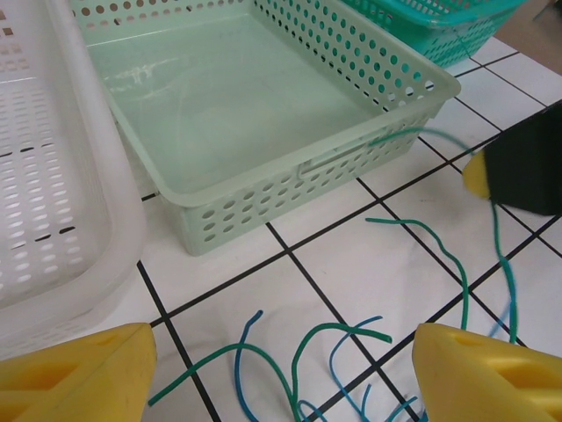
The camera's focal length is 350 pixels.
### distance camera point (484, 333)
Answer in centimeters.
24.5 centimeters.

### I want to know how far point (458, 121) is from the camera. Answer in centimeters.
39.1 centimeters.

### Estimate depth: point (39, 134). Answer in centimeters.
30.5 centimeters.

